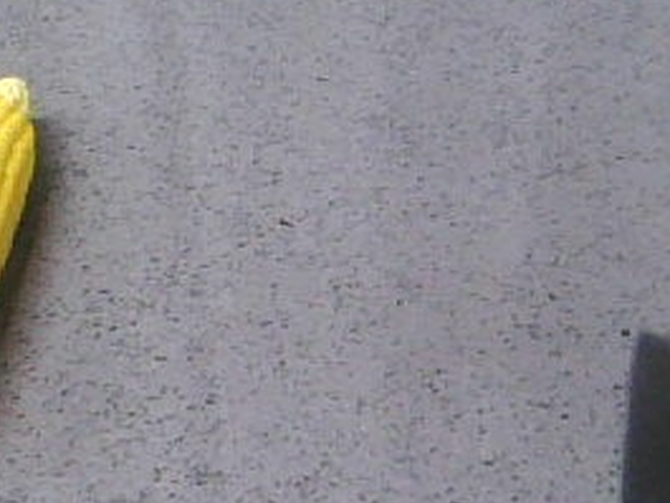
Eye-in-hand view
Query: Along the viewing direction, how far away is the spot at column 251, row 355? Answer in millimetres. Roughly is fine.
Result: 409 mm
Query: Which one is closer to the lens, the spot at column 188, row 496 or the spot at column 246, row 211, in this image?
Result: The spot at column 188, row 496
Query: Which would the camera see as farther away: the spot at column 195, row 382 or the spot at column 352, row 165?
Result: The spot at column 352, row 165
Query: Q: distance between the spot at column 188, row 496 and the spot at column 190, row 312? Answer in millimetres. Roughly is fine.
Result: 76 mm
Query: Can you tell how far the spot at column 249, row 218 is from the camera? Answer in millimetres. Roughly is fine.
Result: 460 mm
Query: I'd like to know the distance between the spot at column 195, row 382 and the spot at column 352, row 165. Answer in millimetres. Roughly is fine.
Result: 124 mm
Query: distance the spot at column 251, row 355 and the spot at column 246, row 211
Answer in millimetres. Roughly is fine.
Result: 73 mm
